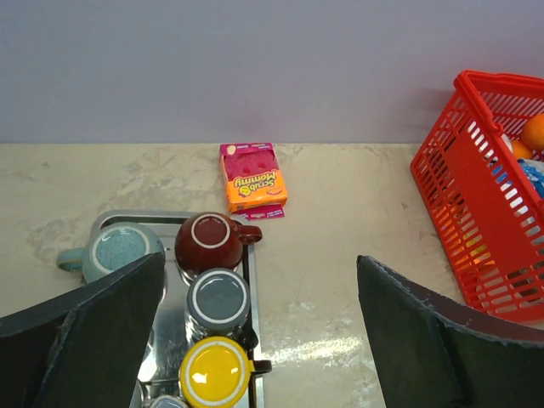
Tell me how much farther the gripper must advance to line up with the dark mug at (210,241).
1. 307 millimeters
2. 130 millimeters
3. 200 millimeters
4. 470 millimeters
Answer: 3. 200 millimeters
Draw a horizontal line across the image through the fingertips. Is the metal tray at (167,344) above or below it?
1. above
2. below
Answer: 2. below
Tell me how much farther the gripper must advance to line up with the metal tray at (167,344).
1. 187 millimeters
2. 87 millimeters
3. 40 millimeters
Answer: 2. 87 millimeters
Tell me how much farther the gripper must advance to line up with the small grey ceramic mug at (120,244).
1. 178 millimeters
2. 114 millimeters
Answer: 1. 178 millimeters
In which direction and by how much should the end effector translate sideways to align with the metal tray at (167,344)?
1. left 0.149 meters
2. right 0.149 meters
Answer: 1. left 0.149 meters
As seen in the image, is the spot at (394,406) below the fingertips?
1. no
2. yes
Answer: 2. yes
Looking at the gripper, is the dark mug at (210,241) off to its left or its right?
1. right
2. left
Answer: 2. left
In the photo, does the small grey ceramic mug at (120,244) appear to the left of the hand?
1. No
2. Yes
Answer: 2. Yes
